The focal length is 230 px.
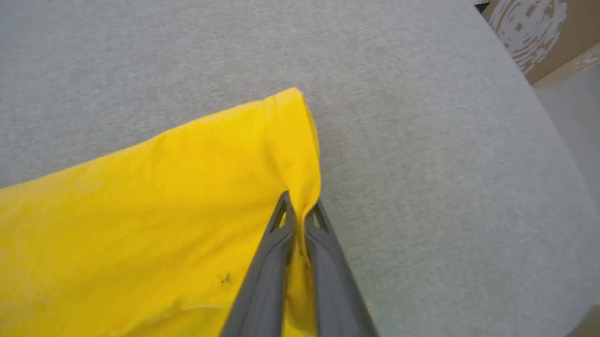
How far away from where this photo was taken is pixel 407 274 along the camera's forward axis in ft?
0.440

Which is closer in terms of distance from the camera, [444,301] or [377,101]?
[444,301]

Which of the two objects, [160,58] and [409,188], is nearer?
[409,188]

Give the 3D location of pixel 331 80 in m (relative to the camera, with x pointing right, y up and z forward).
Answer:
(0.024, 0.064, 0.166)

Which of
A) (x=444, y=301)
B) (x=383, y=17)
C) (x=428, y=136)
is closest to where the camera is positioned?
(x=444, y=301)

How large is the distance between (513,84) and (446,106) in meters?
0.065

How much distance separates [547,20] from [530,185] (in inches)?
22.99

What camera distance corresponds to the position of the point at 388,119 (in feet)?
0.522

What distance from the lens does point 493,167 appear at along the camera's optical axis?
0.153 meters

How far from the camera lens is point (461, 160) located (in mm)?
154

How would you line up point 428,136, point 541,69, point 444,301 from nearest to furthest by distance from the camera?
point 444,301
point 428,136
point 541,69

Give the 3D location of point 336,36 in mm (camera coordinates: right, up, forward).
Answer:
(30, 105, 181)

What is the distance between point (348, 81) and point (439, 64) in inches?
2.98

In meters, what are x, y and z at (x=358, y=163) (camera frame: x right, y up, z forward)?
(0.039, 0.003, 0.149)

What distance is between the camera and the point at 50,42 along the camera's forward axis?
0.174 metres

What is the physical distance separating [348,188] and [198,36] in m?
0.163

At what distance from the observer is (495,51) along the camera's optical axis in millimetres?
181

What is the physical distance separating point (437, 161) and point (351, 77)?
8.4 centimetres

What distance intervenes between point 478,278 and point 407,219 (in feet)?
0.180

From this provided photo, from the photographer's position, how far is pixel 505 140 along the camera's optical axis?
0.520 feet

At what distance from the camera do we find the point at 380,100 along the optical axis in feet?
0.535

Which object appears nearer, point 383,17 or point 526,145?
point 526,145

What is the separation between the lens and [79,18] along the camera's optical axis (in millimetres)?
185
